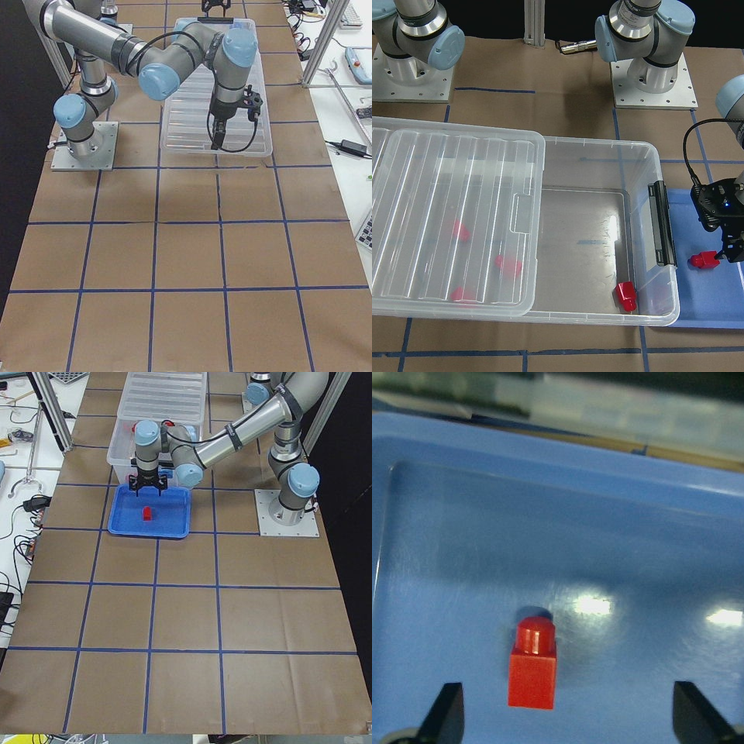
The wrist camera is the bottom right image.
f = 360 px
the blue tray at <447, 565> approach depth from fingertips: 10 centimetres
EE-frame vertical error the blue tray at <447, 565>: 4 centimetres up
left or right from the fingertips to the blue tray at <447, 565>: Left
